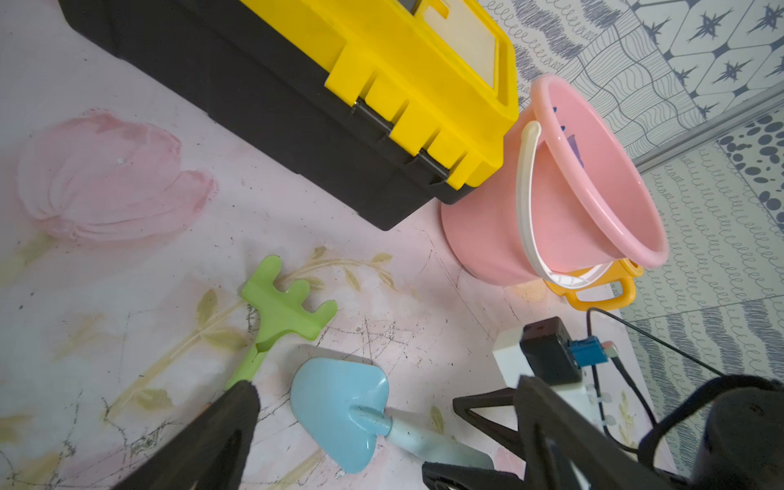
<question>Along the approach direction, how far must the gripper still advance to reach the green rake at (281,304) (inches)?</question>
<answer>The approach-axis offset between the TCP and the green rake at (281,304) is 4.6 in.</answer>
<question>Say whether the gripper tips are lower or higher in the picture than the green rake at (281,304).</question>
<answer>In the picture, the gripper tips appear lower than the green rake at (281,304).</answer>
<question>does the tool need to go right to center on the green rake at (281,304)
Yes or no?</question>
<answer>No</answer>
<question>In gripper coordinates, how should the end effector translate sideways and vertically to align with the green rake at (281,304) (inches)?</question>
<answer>The in-plane displacement from the gripper axis to the green rake at (281,304) amounts to 3.4 in to the left and 2.3 in down.</answer>
